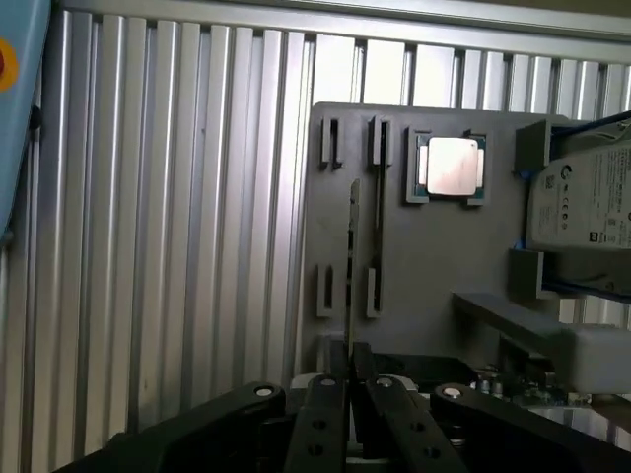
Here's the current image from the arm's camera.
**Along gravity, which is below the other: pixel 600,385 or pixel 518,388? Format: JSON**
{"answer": "pixel 518,388"}

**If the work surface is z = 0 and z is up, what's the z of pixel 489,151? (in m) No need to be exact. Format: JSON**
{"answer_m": 0.02}

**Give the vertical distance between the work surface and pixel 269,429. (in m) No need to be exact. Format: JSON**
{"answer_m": 0.21}

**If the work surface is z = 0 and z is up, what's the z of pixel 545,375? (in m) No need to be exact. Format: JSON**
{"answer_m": 0.06}

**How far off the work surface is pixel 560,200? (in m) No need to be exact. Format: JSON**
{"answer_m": 0.05}

